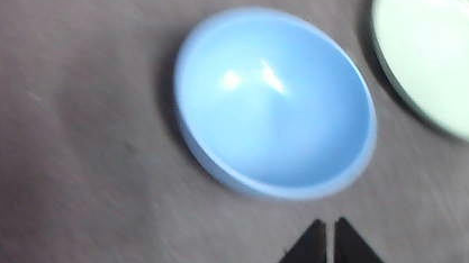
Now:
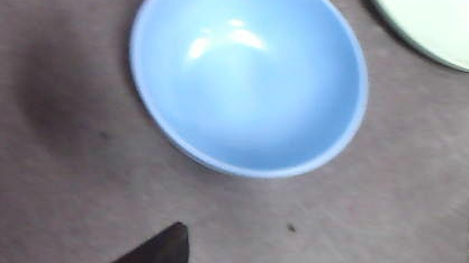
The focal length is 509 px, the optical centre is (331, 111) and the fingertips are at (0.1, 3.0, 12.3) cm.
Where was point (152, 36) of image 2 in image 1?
[194, 64]
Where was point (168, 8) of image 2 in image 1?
[211, 44]
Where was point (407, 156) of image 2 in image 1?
[399, 205]
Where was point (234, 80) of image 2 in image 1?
[257, 114]
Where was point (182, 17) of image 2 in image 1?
[221, 55]
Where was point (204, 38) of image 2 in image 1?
[236, 76]
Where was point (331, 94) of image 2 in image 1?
[341, 136]
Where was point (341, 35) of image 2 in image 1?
[357, 87]
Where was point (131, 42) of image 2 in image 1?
[175, 65]
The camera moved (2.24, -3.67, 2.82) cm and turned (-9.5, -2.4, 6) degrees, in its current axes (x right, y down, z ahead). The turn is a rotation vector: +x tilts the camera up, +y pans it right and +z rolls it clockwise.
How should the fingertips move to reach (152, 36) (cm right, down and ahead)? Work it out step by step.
Same point in image 1: (194, 64)
Lens distortion: small
Corrected for the turn = (194, 64) rotated by (9.5, 2.4, -6) degrees = (205, -8)
Shift in x = 205 - 152 = 53 px
Pixels from centre = 205 - 331 = -126 px
Depth = (focal length · move right - pixels from centre · move ahead) / shift = (509 · 2.24 - (-126) · 2.82) / 53 = (1140.16 - (-355.32)) / 53 = 1495.48 / 53 = 28.2 cm
Right of the camera = (x - centre x) · depth / focal length = (152 - 331) · 28.2 / 509 = -9.9 cm
Down from the camera = (y - centre y) · depth / focal length = (36 - 111) · 28.2 / 509 = -4.2 cm
Offset = (right, down, depth) - fingertips = (-9.9, -4.2, 28.2) - (0.1, 3.0, 12.3) = (-10.0, -7.2, 15.9) cm
Is that point where the fingertips would close? no
